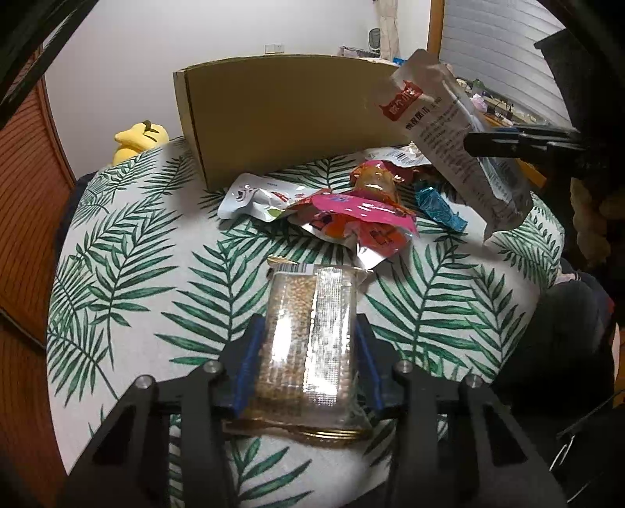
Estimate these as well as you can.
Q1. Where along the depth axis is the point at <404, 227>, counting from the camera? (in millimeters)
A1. Its depth is about 141 mm.

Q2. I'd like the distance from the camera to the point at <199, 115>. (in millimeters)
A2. About 155 mm.

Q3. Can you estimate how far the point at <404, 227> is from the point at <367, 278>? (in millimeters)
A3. Straight line: 42 mm.

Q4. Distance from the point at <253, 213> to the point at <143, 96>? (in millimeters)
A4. My estimate is 1952 mm.

